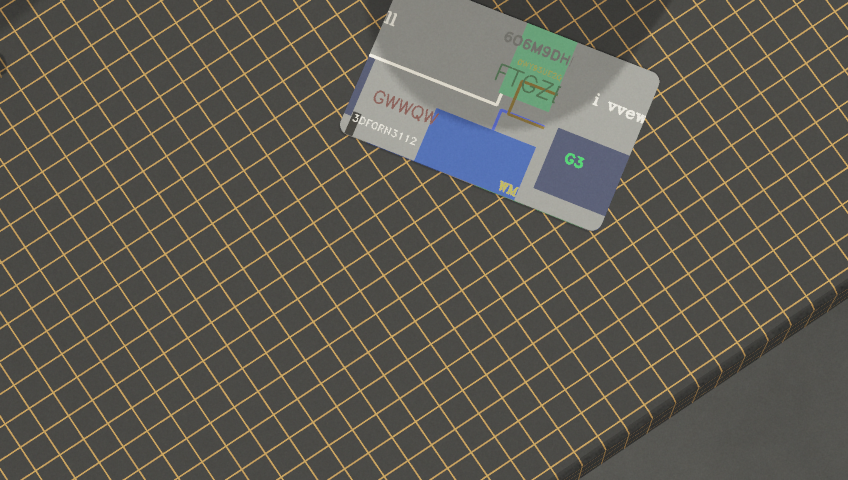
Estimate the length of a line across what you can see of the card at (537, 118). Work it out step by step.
Real span ≈ 8.6 cm
Edges: (370, 52), (629, 154)
Span in pixels = sqrt((629 - 370)^2 + (154 - 52)^2) = 278 px
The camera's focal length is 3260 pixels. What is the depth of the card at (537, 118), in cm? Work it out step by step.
Distance from the camera = focal length * real span / span in pixels = 3260 * 8.6 / 278 = 100.8 cm
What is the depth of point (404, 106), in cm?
100.2
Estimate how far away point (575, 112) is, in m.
1.00
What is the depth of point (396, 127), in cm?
100.0
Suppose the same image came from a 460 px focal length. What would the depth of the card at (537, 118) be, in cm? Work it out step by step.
Distance from the camera = focal length * real span / span in pixels = 460 * 8.6 / 278 = 14.2 cm
